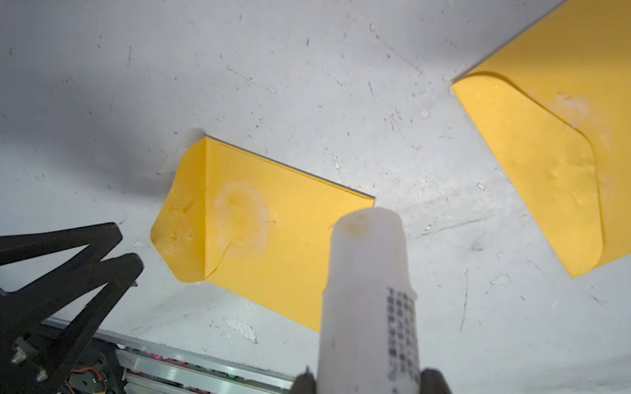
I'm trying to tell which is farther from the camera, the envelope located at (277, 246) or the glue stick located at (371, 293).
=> the envelope
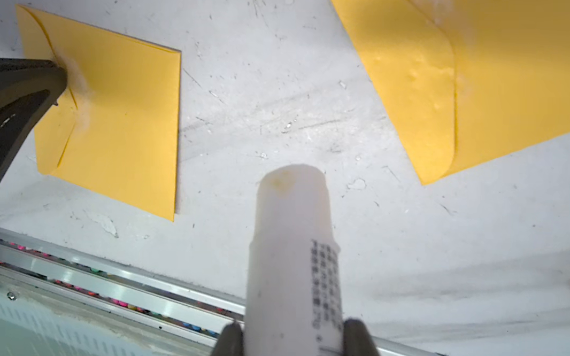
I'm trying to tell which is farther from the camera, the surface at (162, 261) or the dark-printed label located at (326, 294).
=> the surface at (162, 261)
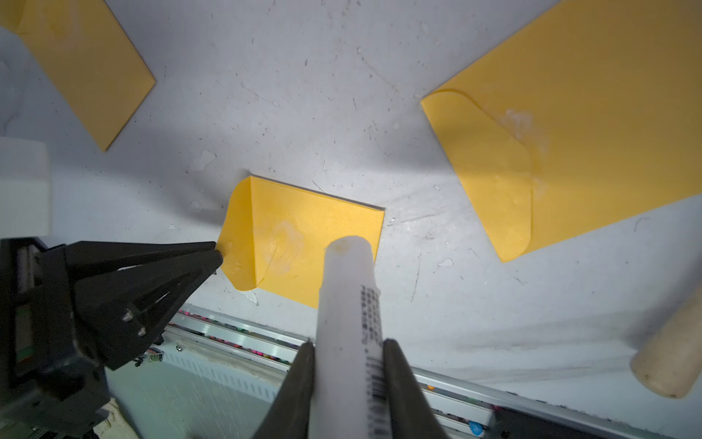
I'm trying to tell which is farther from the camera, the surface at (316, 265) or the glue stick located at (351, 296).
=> the surface at (316, 265)
